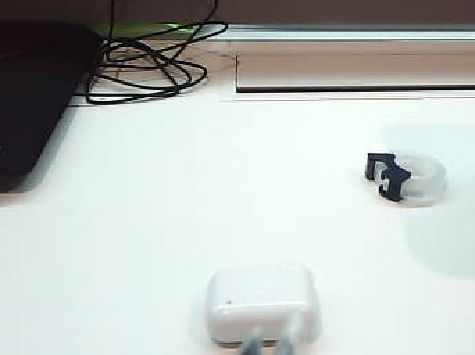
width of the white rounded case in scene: 1.5 inches
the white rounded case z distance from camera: 11.9 inches
